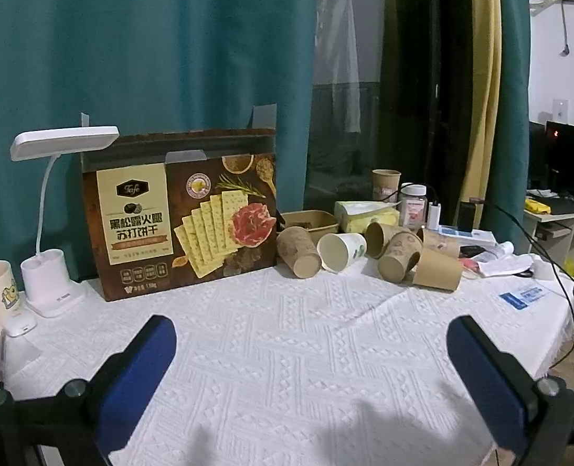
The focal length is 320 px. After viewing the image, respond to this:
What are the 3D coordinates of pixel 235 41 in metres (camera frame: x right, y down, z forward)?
(-0.111, -0.389, 0.569)

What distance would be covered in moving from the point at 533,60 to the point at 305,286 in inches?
92.73

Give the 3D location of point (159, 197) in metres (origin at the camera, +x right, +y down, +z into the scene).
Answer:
(-0.205, -0.056, 0.487)

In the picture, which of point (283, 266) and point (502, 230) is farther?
point (502, 230)

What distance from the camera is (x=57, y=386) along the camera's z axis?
29.0 centimetres

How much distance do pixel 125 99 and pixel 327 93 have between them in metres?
1.17

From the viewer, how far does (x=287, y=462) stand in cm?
24.6

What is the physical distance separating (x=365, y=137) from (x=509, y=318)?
1.23m

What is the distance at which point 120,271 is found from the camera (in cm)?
48.8

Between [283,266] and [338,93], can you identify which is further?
[338,93]

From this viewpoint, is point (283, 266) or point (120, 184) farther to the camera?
point (283, 266)

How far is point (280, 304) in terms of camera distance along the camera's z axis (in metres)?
0.52

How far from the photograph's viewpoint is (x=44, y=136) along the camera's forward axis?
0.28 metres

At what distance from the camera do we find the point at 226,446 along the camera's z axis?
0.854 ft

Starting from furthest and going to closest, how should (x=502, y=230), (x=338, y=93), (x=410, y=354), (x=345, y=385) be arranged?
1. (x=338, y=93)
2. (x=502, y=230)
3. (x=410, y=354)
4. (x=345, y=385)

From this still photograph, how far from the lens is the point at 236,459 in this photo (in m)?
0.25

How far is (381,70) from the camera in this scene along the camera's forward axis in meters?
1.34

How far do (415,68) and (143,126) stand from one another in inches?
46.06

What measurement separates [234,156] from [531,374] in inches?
22.52

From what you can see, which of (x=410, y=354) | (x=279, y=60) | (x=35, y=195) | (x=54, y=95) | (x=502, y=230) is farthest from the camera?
(x=502, y=230)

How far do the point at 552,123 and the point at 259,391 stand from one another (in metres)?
2.16

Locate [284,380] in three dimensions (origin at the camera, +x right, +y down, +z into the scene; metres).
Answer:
(-0.006, 0.174, 0.354)

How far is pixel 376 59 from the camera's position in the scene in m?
1.34
